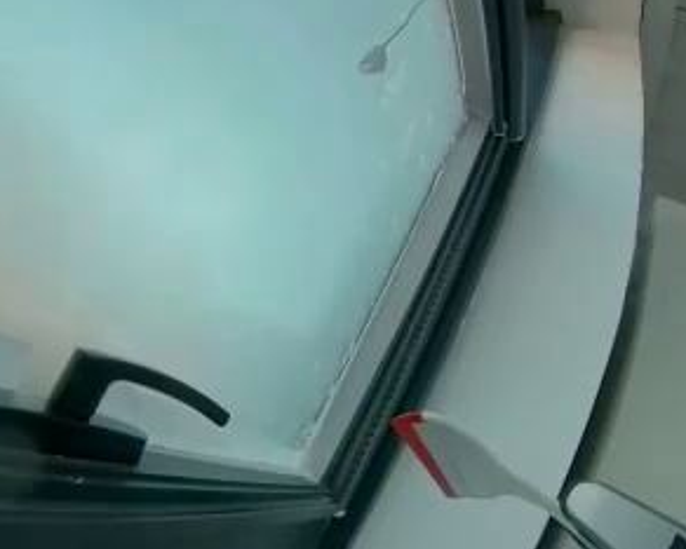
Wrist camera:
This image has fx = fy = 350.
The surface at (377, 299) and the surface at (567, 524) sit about 44.2 cm from each other.
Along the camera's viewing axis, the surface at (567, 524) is 13.6 cm out.
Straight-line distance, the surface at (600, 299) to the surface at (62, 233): 70.6 cm.
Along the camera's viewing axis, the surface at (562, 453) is 44.4 cm out.
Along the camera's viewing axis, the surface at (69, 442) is 14.7 cm out.
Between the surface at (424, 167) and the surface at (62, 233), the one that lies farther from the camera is the surface at (424, 167).
